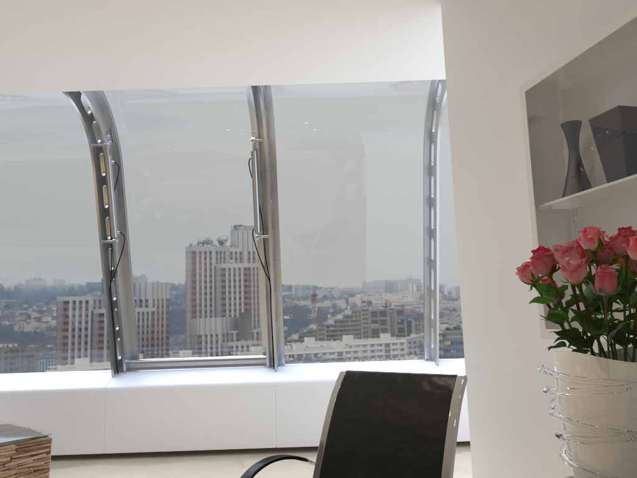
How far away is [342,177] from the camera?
5271 mm

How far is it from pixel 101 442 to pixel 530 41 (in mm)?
4693

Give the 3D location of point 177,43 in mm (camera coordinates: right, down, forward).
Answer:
(-866, -1202, 3389)

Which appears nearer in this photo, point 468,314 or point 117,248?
point 468,314

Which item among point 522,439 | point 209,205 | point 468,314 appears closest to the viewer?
point 522,439

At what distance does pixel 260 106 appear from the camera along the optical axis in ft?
16.2

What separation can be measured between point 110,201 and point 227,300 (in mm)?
1441

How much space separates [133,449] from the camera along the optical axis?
4933 millimetres

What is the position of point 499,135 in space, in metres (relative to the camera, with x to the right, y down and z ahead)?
(0.82, -0.47, 2.49)

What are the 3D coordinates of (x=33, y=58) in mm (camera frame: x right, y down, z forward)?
(-1825, -1152, 3529)

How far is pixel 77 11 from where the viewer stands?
3.01m

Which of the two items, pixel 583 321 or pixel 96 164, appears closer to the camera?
pixel 583 321

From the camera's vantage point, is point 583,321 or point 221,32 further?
point 221,32

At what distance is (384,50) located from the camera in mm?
3574

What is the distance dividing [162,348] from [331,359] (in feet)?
5.56

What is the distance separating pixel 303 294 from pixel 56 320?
246cm

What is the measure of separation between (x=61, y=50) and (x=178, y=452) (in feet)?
11.8

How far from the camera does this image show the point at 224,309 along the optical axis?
5.46 meters

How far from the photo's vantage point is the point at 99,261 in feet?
17.6

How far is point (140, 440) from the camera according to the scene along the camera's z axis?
16.2 feet

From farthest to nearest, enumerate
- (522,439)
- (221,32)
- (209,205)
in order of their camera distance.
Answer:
(209,205)
(221,32)
(522,439)

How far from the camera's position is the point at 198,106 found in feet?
16.3

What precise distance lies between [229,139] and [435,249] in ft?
7.14
